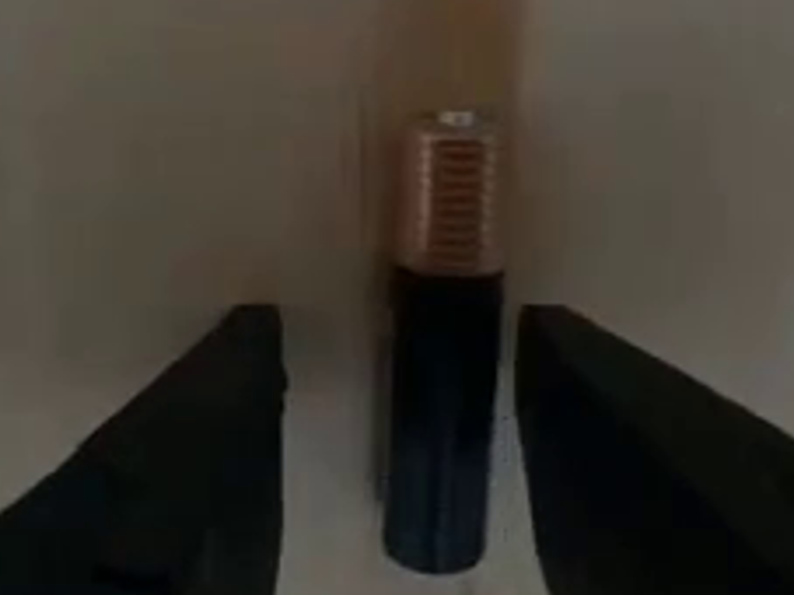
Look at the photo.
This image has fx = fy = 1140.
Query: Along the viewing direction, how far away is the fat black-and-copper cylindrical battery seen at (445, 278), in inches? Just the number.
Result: 4.1
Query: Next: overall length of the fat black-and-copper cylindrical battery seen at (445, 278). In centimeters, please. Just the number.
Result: 4.5
